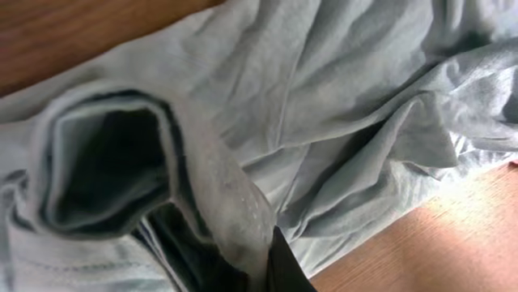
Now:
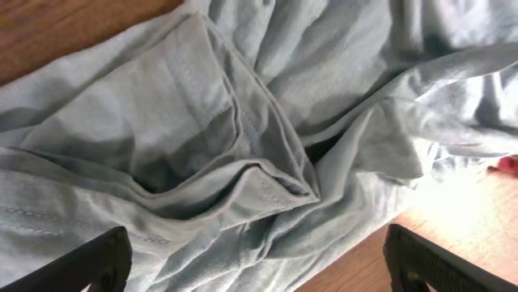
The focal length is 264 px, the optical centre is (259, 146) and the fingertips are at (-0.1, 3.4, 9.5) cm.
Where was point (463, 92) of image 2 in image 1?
[492, 89]
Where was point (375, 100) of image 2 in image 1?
[414, 92]
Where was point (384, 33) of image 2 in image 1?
[426, 27]
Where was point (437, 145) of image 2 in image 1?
[464, 139]
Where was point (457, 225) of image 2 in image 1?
[476, 217]
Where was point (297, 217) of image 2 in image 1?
[334, 201]
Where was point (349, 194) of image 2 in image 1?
[383, 180]
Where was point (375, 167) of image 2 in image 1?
[406, 156]
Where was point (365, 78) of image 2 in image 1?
[405, 69]
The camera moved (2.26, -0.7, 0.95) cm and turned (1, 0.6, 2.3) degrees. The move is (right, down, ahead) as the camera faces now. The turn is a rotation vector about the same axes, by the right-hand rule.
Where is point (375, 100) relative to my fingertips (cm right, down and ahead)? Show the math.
Same point in image 1: (414, 92)
Lens distortion: small
With the camera's turn undone = (414, 92) rotated by (-1, -0.6, -2.3) degrees = (408, 91)
Parallax in x = 408 - 375 = 33 px
Pixels from centre = 408 - 259 = 149 px
Depth = (focal length * move right - pixels from centre * move ahead) / parallax = (264 * 2.26 - 149 * 0.95) / 33 = (596.64 - 141.55) / 33 = 455.09 / 33 = 13.8 cm
Right of the camera = (x - centre x) * depth / focal length = (375 - 259) * 13.8 / 264 = 6.1 cm
Down from the camera = (y - centre y) * depth / focal length = (100 - 146) * 13.8 / 264 = -2.4 cm
From the fingertips = (right, down, depth) - fingertips = (6.1, -2.4, 13.8) - (-0.1, 3.4, 9.5) = (6.2, -5.8, 4.3) cm
Between the fingers? no
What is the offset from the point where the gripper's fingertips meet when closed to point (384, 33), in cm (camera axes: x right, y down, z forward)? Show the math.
Same point in image 1: (426, 27)
Lens distortion: small
With the camera's turn undone = (426, 27) rotated by (-1, -0.6, -2.3) degrees = (416, 27)
Parallax in x = 416 - 384 = 32 px
Pixels from centre = 416 - 259 = 157 px
Depth = (focal length * move right - pixels from centre * move ahead) / parallax = (264 * 2.26 - 157 * 0.95) / 32 = (596.64 - 149.15) / 32 = 447.49 / 32 = 14.0 cm
Right of the camera = (x - centre x) * depth / focal length = (384 - 259) * 14.0 / 264 = 6.6 cm
Down from the camera = (y - centre y) * depth / focal length = (33 - 146) * 14.0 / 264 = -6.0 cm
From the fingertips = (right, down, depth) - fingertips = (6.6, -6.0, 14.0) - (-0.1, 3.4, 9.5) = (6.7, -9.4, 4.5) cm
Between the fingers? no
